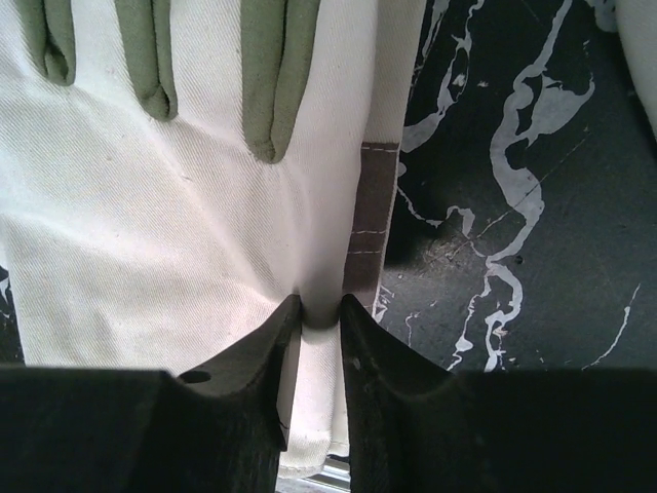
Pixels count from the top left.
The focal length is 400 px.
the point at <5, 165> depth beyond the point at <239, 357> ... 4.6 centimetres
camera-nearest of the point at <294, 93> and the point at <256, 258> ... The point at <294, 93>
closest to lens, the point at <220, 376> or the point at <582, 297> ... The point at <220, 376>
measured distance the point at <239, 357> to the point at <256, 258> ... 6.1 centimetres
the point at <273, 31> depth estimate ... 10.4 centimetres
dist the point at <273, 31> to the point at <220, 376> ... 8.6 centimetres
estimated 3D distance, the point at <582, 297> to the point at <294, 93> ... 13.0 centimetres
